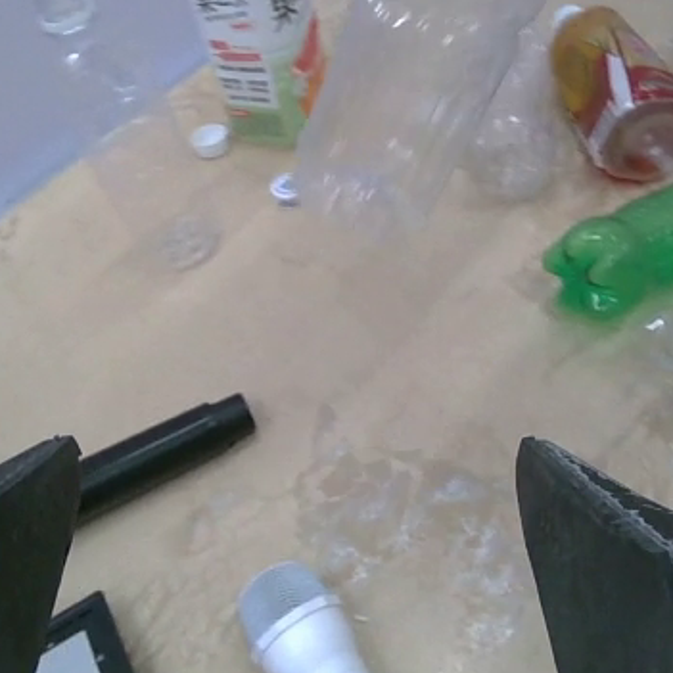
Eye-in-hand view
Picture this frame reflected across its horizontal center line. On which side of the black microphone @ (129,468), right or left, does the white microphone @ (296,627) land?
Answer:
right
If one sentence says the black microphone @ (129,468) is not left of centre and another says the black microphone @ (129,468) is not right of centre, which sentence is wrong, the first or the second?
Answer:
the first
